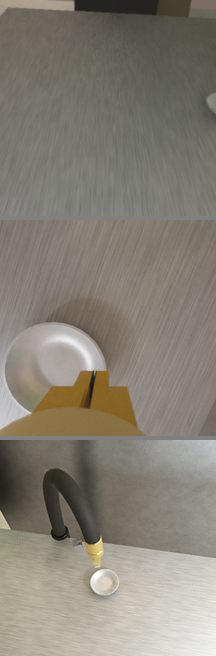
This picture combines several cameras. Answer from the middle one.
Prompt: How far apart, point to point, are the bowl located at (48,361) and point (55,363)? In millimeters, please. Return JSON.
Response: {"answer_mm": 11}

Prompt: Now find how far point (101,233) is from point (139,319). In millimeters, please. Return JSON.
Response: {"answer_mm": 119}

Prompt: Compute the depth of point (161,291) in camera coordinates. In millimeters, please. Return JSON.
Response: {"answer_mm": 225}

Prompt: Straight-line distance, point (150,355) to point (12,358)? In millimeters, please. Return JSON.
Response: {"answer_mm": 178}

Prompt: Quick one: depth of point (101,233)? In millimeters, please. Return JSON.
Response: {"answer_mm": 217}

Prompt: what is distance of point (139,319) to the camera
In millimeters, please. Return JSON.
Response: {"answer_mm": 230}

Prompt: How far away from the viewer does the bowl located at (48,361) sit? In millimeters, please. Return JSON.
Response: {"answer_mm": 235}

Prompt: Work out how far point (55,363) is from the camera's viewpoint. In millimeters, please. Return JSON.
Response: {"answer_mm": 235}

